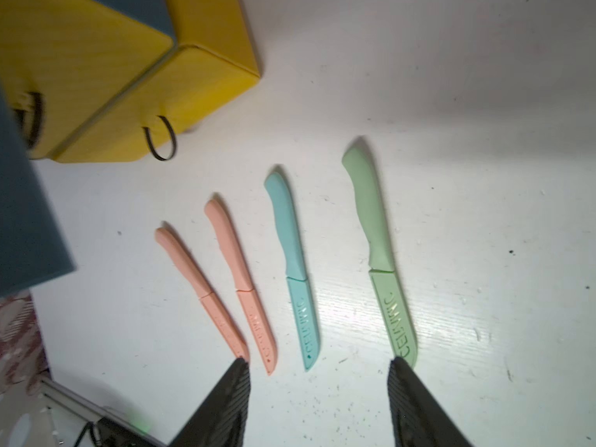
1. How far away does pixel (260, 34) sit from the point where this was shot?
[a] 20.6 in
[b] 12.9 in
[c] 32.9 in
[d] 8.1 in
[d]
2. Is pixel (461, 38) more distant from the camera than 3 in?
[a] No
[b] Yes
[b]
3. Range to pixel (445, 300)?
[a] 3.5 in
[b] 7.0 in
[b]
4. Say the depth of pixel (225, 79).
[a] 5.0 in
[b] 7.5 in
[b]
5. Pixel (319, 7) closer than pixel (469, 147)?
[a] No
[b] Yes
[a]
